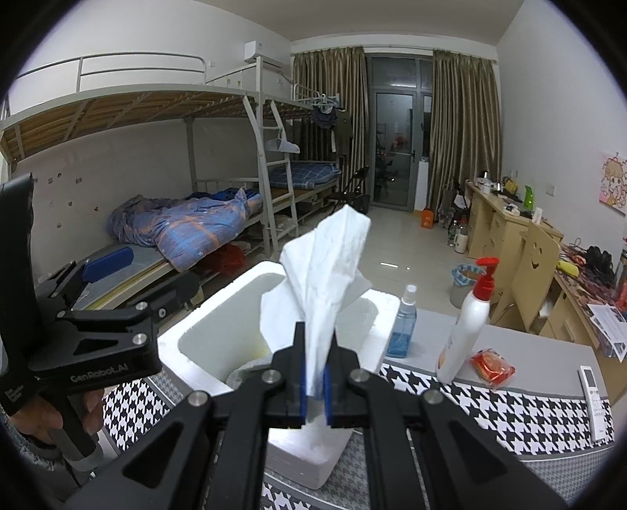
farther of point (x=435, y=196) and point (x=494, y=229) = point (x=435, y=196)
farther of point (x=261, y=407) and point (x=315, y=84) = point (x=315, y=84)
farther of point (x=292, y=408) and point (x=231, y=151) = point (x=231, y=151)
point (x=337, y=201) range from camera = 3.41 meters
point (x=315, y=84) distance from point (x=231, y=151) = 1.89 meters
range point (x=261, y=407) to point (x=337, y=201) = 3.51 meters
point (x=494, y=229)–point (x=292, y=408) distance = 2.01 meters
